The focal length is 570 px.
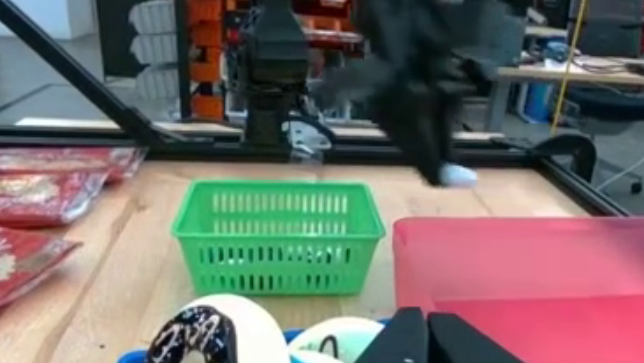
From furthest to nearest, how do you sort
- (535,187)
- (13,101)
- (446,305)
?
(13,101) > (535,187) > (446,305)

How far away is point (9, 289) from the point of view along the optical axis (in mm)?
412

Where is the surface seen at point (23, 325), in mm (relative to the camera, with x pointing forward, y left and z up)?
(392, 200, -98)

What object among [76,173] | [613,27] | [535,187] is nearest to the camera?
[76,173]

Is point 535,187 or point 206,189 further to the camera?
point 535,187

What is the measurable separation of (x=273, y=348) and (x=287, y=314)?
0.663 feet

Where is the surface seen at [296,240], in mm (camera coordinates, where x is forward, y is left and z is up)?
(413, 17, -43)

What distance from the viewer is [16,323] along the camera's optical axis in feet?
1.29

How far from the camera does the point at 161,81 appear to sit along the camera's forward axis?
3.15m

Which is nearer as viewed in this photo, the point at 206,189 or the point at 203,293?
the point at 203,293

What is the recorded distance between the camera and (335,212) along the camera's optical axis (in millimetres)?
517

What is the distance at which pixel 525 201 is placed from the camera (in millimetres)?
657

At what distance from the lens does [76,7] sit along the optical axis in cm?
446.6

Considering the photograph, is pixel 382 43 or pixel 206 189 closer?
pixel 382 43

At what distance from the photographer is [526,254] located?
0.43 m

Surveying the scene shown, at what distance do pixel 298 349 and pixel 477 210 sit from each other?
410mm

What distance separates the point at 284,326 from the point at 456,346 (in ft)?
1.09

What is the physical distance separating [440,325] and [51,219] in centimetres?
51.5

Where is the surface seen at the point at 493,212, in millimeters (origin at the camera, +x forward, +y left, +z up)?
(617, -191, -34)

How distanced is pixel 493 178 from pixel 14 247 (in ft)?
1.77

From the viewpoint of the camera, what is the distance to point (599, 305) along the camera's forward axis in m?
0.44

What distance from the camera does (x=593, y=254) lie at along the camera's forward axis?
1.439 ft

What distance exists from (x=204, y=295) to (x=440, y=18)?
10.72 inches
